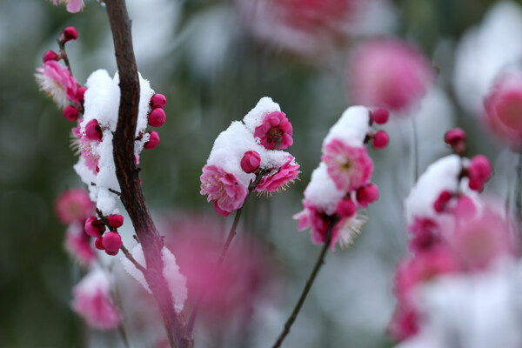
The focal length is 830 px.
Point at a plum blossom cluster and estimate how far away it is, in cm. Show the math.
Pixel: (448, 231)
Edge pixels: (403, 339), (478, 155)
Apparent size = sqrt((478 - 403)**2 + (339 - 155)**2) = 199 px
Actual size ~ 8.5 cm
Distance = focal length * actual size / apparent size = 830 * 8.5 / 199 = 35.5 cm
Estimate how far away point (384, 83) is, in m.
0.413
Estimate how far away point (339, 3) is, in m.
0.435
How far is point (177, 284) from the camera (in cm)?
30.0
